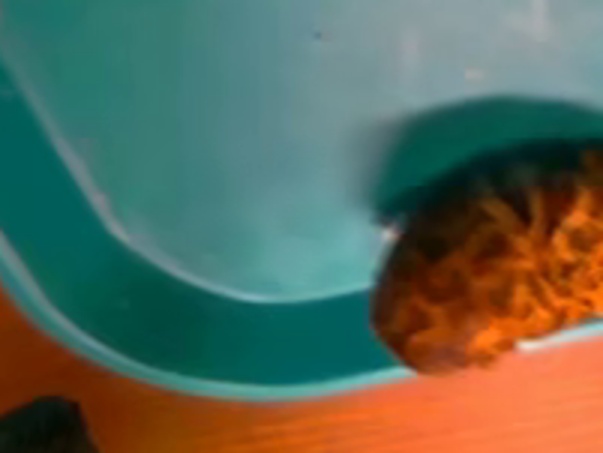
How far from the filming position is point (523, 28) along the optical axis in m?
0.169

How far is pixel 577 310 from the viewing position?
18.4cm

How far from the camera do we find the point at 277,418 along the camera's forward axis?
10.18 inches

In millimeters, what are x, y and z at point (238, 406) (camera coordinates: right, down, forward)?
(-13, 43, 256)

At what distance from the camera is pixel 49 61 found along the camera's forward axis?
18.0 centimetres

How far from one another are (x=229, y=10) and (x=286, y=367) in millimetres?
82

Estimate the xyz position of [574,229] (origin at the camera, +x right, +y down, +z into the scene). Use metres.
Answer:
(0.049, 0.001, 0.175)

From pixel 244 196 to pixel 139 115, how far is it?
2.6cm

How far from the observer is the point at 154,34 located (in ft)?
0.574

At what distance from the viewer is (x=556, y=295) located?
0.585 feet

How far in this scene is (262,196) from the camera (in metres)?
0.201

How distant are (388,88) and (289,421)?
109mm

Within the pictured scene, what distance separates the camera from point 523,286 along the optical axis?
175mm

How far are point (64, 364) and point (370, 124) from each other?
0.099 meters

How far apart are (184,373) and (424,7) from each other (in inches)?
3.69

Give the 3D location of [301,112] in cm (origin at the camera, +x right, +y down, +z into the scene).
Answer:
(0.0, -2.1, 18.5)

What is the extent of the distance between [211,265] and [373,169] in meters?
0.042

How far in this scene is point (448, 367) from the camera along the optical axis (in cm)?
18.4
